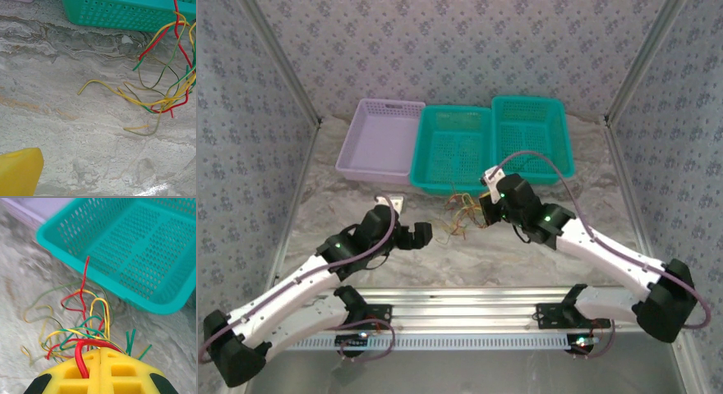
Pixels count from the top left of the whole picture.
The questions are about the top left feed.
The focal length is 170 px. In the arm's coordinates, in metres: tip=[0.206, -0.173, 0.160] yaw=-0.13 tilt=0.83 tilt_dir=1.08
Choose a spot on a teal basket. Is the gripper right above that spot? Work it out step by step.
Teal basket: at (120, 13)
Going straight down, the gripper lands at: (86, 153)
Gap right in the image ~ 0.026 m
Gap up in the image ~ 0.188 m
Image right, in the arm's axes = (cos(yaw), sin(yaw)) = (cos(-0.13), sin(-0.13)) = (0.992, -0.130)
Image up, in the arm's axes = (-sin(yaw), cos(yaw)) = (0.130, 0.992)
Move = gap right * image right + gap up * image up = 0.026 * (0.992, -0.130) + 0.188 * (0.130, 0.992) = (0.050, 0.183) m
New position = tip + move = (0.206, -0.173) + (0.050, 0.183) = (0.256, 0.010) m
Distance to move = sqrt(0.050**2 + 0.183**2) = 0.190 m
Lined up (within 0.02 m)? 0.190 >= 0.02, so no
